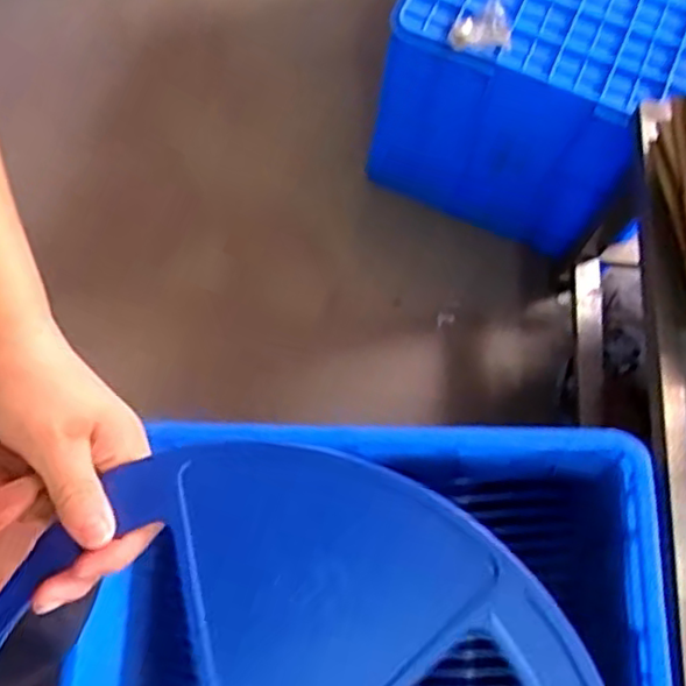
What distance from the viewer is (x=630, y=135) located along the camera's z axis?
1.00m

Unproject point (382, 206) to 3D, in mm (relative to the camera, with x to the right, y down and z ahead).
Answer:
(83, -294, 1628)

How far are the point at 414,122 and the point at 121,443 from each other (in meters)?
1.01

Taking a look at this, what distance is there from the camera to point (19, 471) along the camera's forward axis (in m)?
0.34

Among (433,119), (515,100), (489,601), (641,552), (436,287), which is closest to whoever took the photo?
(489,601)

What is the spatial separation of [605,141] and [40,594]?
941 mm

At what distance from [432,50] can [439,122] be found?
183mm

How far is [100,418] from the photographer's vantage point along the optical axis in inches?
13.75

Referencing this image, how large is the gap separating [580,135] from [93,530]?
0.93 m

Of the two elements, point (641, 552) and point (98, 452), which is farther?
point (641, 552)

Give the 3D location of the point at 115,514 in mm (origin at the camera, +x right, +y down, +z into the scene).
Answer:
(-105, 79, 346)

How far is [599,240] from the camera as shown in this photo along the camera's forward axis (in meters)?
1.19

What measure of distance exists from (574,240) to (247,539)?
111.2 cm

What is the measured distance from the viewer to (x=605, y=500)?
2.777 ft

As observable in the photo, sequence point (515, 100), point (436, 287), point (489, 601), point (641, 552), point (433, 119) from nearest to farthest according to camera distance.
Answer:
1. point (489, 601)
2. point (641, 552)
3. point (515, 100)
4. point (433, 119)
5. point (436, 287)

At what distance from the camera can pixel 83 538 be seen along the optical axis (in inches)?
13.24

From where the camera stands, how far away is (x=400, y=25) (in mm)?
1044

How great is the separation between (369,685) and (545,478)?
1.925ft

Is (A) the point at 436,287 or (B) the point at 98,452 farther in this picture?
(A) the point at 436,287

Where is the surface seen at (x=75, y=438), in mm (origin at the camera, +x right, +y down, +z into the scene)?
(-122, 43, 340)

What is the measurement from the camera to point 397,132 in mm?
1299

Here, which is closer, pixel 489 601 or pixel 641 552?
pixel 489 601

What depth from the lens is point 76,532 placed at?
33.6 cm
